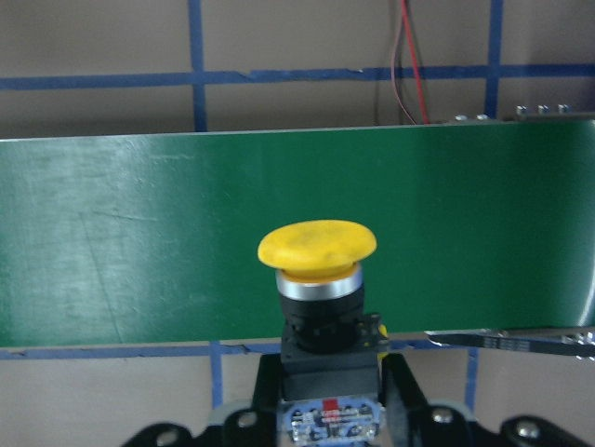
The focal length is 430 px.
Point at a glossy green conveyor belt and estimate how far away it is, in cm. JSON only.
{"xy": [131, 235], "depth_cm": 29.8}
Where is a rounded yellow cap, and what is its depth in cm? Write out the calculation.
Location: (312, 250)
Edge pixels: (257, 250), (373, 250)
Span in the image = 373 - 257 = 116 px
True span ≈ 4.1 cm
Depth = focal length * true span / span in the image = 430 * 4.1 / 116 = 15.2 cm
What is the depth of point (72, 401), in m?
0.41
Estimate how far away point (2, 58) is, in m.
0.34
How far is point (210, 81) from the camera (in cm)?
34.2
